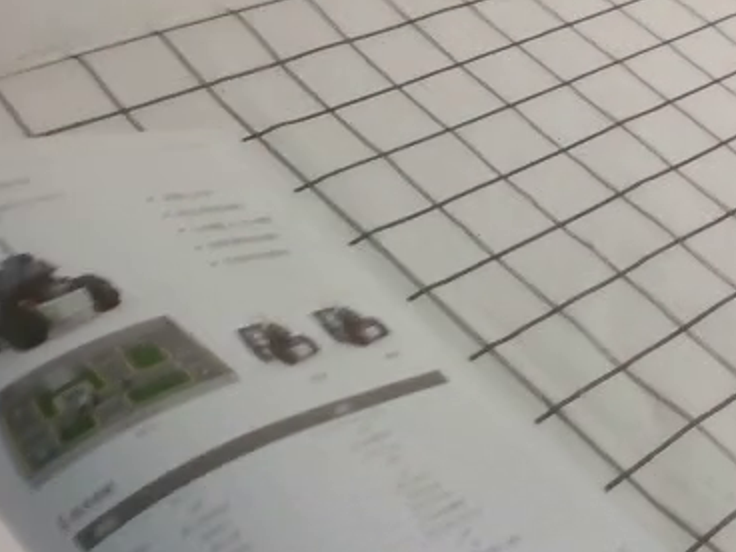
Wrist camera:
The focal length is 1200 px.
[request] In three-dimensional space, how far apart are the point at x=437, y=297 and the point at x=669, y=479 (m)? Round it.
[reply] 0.13 meters
[request] What is the direct line distance between the point at x=271, y=501 and the point at x=647, y=171 (m)? Round it.
[reply] 0.34 meters
[request] Tell me the distance between the point at x=395, y=549 and the point at x=393, y=247. (Unit: m) Round it.
[reply] 0.20 meters
